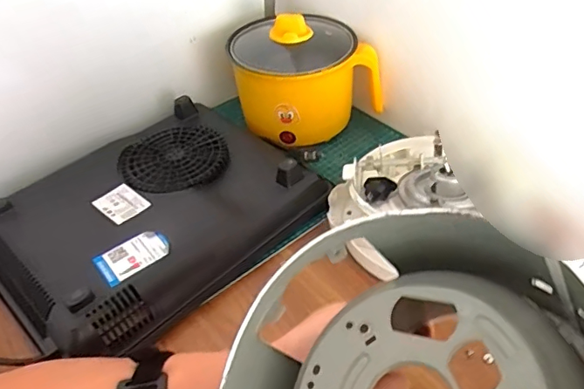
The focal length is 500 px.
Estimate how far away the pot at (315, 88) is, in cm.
69.3
